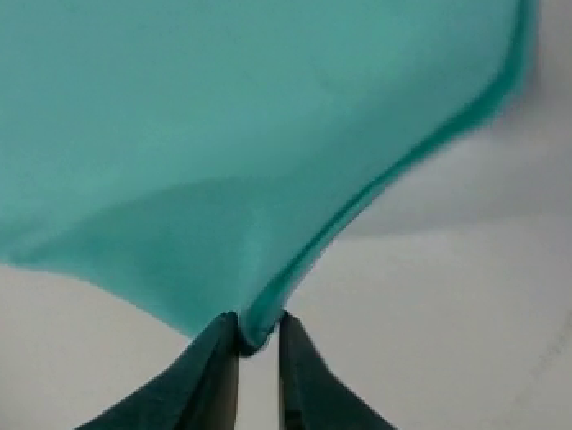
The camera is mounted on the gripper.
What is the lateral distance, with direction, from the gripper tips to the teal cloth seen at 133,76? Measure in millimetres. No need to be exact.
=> For the teal cloth seen at 133,76: 48 millimetres left.
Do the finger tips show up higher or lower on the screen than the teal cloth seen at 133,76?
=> In the camera image, the finger tips appear lower than the teal cloth seen at 133,76.
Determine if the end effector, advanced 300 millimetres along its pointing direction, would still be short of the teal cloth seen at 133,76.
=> nope
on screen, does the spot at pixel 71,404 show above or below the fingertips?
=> In the picture, the spot at pixel 71,404 is below the fingertips.
